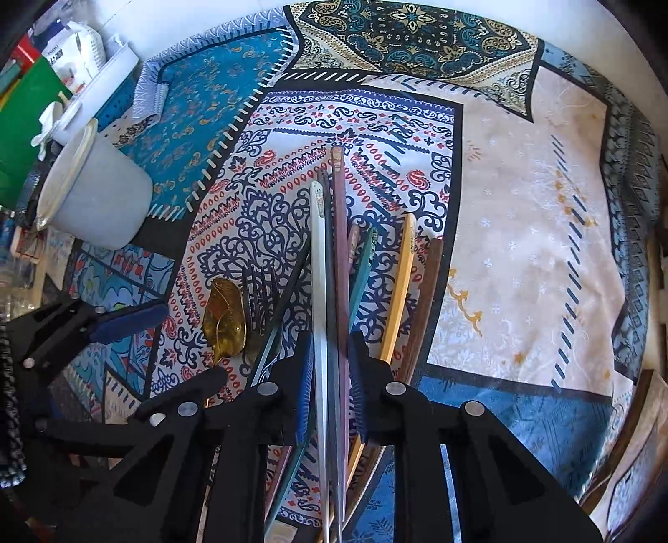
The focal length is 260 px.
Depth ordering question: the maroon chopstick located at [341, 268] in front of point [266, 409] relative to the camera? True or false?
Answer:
False.
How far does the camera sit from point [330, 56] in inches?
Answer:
7.5 in.
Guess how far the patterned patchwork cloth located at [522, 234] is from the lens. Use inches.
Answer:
5.0 in.
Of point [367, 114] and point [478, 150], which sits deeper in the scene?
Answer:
Point [367, 114].
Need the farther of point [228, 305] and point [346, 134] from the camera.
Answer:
Point [346, 134].
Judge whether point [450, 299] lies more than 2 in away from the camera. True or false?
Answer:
True.
